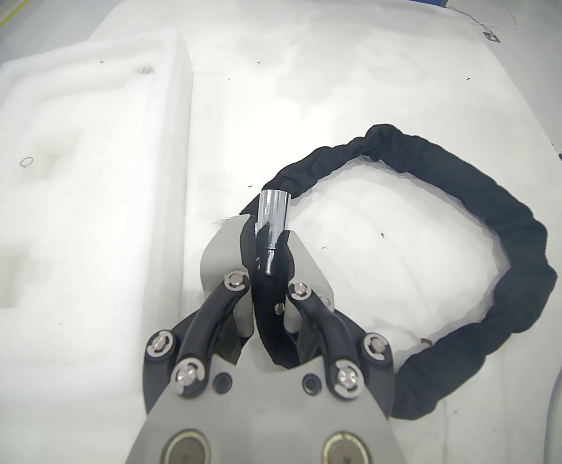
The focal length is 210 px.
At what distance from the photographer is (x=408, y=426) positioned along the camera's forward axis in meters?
0.11

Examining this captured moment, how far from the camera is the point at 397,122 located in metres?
0.20

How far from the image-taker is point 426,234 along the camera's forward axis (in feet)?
0.52

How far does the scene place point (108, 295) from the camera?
0.11 meters

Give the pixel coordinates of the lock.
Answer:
[520,250]

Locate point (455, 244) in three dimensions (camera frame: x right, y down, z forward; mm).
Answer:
(143, 7, 155)

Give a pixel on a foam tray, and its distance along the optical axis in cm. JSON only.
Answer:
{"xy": [87, 176], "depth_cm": 14.1}

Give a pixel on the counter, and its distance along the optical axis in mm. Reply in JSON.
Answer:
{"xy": [352, 88], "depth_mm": 223}

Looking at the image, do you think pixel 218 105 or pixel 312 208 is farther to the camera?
pixel 218 105

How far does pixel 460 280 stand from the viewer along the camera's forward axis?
14.4 cm

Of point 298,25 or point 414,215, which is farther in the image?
point 298,25

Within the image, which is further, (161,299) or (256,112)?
(256,112)

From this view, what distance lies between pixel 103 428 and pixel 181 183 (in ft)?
0.52

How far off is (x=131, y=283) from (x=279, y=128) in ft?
0.58

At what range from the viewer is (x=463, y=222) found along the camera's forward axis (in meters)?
0.16

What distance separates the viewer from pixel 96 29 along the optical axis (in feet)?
0.93

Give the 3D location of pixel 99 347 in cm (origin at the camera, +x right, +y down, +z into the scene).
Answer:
(-8.6, 5.6, 10.0)

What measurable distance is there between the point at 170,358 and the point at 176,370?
1.1 centimetres

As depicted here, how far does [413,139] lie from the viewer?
0.18m

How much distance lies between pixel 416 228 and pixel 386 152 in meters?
0.07
